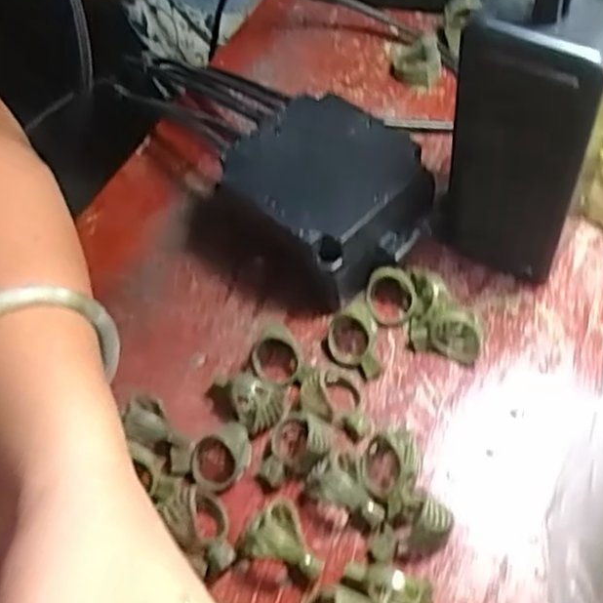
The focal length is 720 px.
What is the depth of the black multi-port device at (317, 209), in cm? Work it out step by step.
Endpoints: (267, 118), (406, 253)
True size ≈ 9.2 cm
Apparent size = √((406 - 267)² + (253 - 118)²) = 194 px
Depth = focal length · true size / apparent size = 720 · 9.2 / 194 = 34.1 cm
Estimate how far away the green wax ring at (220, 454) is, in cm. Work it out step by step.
Endpoints: (221, 425), (221, 492)
True size ≈ 2.7 cm
Apparent size = 492 - 425 = 67 px
Depth = focal length · true size / apparent size = 720 · 2.7 / 67 = 29.0 cm
